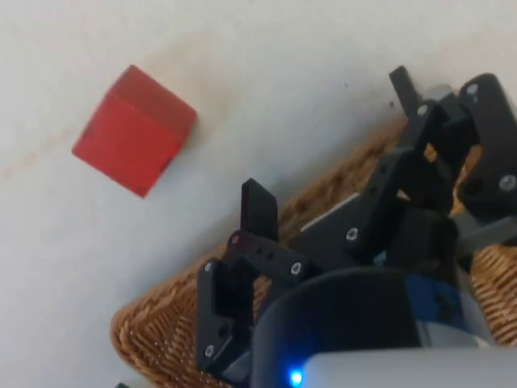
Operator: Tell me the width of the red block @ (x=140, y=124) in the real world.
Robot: 4.8cm
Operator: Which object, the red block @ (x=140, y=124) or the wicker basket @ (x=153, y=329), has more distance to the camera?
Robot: the wicker basket
